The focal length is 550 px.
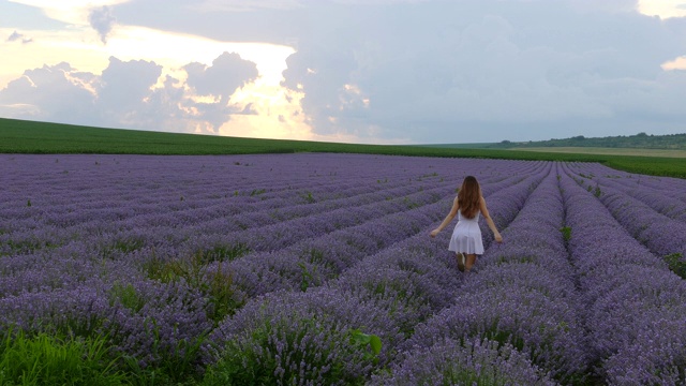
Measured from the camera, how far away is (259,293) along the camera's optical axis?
574 centimetres

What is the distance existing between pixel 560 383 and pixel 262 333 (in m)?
2.17

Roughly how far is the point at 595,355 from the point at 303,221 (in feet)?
20.9

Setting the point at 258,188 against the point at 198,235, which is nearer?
the point at 198,235

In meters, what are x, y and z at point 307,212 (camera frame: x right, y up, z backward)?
(-0.81, -0.45, -12.47)

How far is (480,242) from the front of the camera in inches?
306

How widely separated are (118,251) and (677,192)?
20.6m

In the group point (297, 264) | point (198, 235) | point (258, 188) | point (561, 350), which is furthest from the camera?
point (258, 188)

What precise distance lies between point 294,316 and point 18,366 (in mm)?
1681

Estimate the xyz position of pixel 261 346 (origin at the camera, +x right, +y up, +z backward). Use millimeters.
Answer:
(-525, -985, -3535)

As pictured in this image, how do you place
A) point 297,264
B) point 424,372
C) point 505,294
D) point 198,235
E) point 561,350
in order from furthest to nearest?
1. point 198,235
2. point 297,264
3. point 505,294
4. point 561,350
5. point 424,372

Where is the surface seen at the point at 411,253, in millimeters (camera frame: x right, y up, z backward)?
(886, -788, -7184)

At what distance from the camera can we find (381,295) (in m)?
5.25

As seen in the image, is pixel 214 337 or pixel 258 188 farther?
pixel 258 188

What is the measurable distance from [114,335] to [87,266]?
2213 mm

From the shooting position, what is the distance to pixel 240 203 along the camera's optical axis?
13.3 metres

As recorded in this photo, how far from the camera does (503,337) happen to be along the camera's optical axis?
13.6 feet

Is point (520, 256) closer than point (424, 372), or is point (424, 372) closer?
point (424, 372)

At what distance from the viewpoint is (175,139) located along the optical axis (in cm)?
7181

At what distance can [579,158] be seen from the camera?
71.6m

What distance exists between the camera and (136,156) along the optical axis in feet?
131

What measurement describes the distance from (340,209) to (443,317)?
7.79 metres

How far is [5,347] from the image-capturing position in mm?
3471
